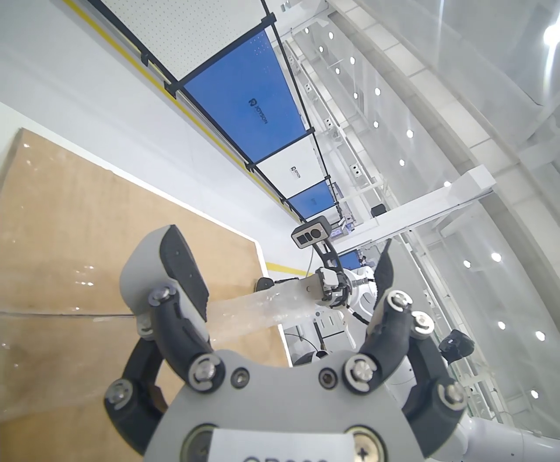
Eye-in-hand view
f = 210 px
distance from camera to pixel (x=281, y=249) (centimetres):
316
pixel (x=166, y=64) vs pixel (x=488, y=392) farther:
pixel (x=488, y=392)
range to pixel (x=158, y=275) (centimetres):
8
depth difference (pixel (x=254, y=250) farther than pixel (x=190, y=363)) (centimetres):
32
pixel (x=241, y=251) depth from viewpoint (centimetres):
33
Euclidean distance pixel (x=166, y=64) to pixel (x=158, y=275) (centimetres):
244
